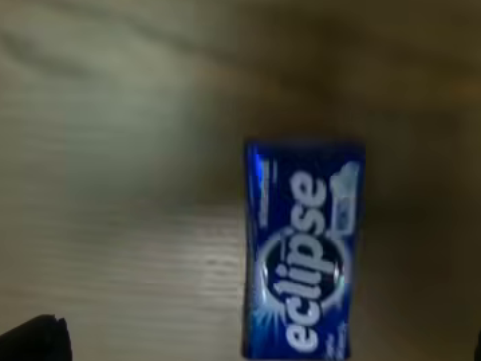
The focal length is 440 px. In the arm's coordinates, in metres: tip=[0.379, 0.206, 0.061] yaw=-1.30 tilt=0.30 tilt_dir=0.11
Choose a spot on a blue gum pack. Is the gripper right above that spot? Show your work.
Blue gum pack: at (302, 251)
Where the gripper would land: (273, 250)
Offset right in the picture ≈ 0.009 m
Offset up in the picture ≈ 0.000 m
Picture right, in the arm's axes = (cos(yaw), sin(yaw)) = (cos(-1.30), sin(-1.30)) = (0.267, -0.964)
Picture up, in the arm's axes = (-sin(yaw), cos(yaw)) = (0.964, 0.267)
Move = offset right · picture right + offset up · picture up = 0.009 · (0.267, -0.964) + 0.000 · (0.964, 0.267) = (0.002, -0.009) m
New position = tip + move = (0.379, 0.206) + (0.002, -0.009) = (0.381, 0.197) m
Distance to move = √(0.002² + (-0.009)²) = 0.009 m
Lined up (within 0.02 m)? 0.009 < 0.02, so yes
